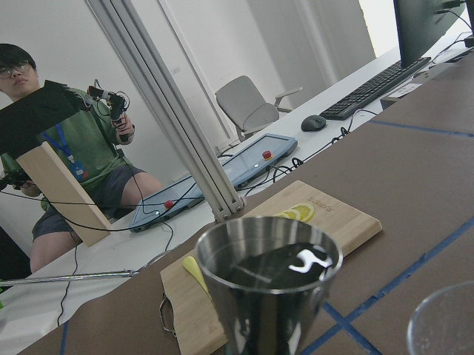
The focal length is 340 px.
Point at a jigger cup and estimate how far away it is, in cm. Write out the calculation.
Position in the image: (265, 319)
Edges: (207, 285), (329, 285)
Size in the image = 329 − 207 = 122 px
True size ≈ 7.0 cm
Distance from the camera = focal length × true size ÷ size in the image = 340 × 7.0 ÷ 122 = 19.5 cm
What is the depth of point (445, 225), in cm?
45.2
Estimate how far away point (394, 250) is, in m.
0.458
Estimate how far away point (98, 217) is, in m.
1.281
